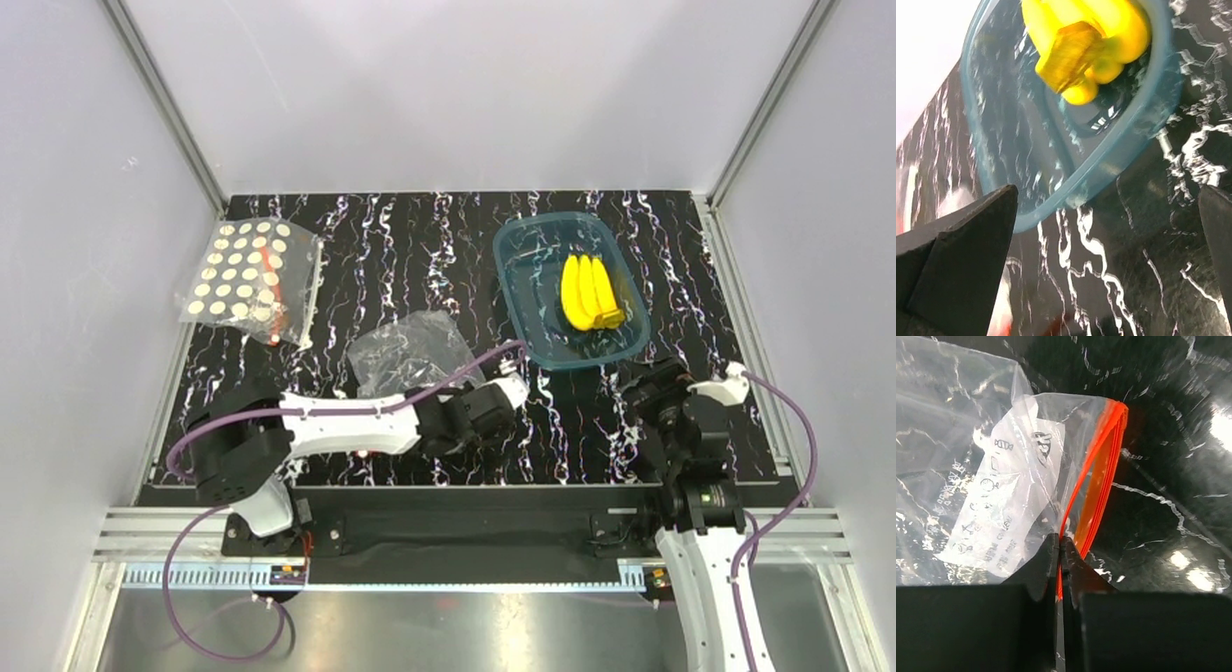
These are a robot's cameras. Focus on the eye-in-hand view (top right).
(1) What forward advance puts the fingertips level with the translucent blue tray seen at (1116, 140)?
Solution: roughly 63 mm
(2) Hey, is the hand aimed at the translucent blue tray seen at (1116, 140) to within about 20 mm?
Solution: no
